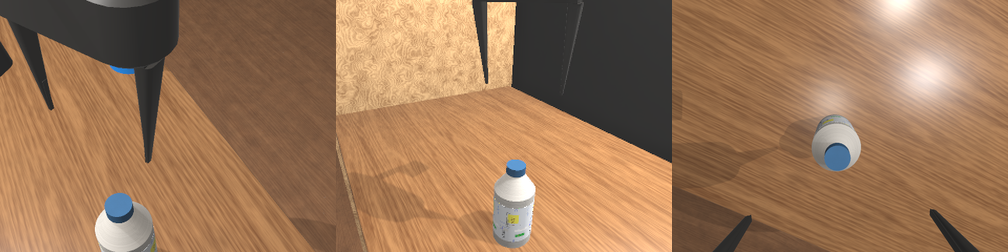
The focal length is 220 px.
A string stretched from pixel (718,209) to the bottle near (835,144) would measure 121 cm.
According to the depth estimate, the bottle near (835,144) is 25 cm from the camera.
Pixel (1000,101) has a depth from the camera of 39 cm.
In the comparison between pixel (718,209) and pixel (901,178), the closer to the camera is pixel (901,178).
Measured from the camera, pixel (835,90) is 38 cm away.
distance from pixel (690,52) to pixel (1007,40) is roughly 53 cm
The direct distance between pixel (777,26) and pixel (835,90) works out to 14 cm.
